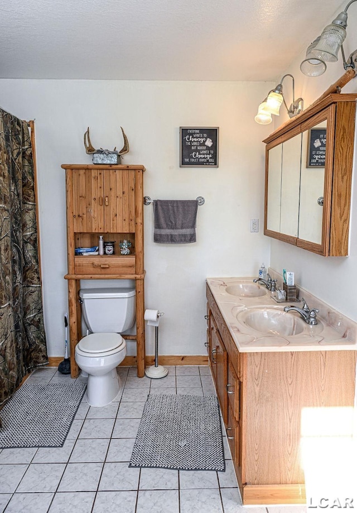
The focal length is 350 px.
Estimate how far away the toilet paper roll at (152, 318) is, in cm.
286.7
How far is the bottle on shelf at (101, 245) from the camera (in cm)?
290.2
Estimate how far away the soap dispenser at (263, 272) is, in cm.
295.3
